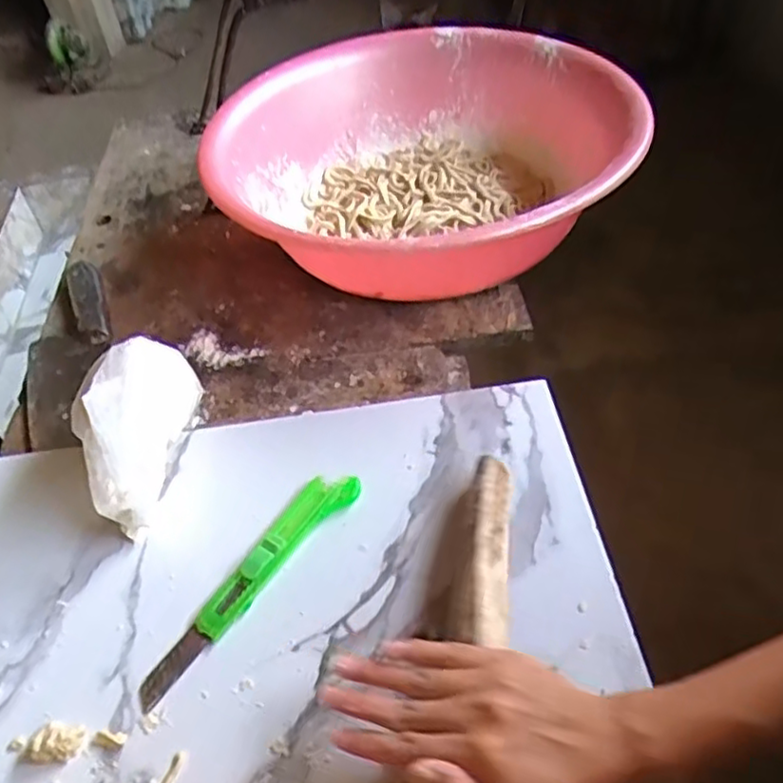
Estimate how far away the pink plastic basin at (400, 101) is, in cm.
69.2
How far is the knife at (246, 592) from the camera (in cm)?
45.6
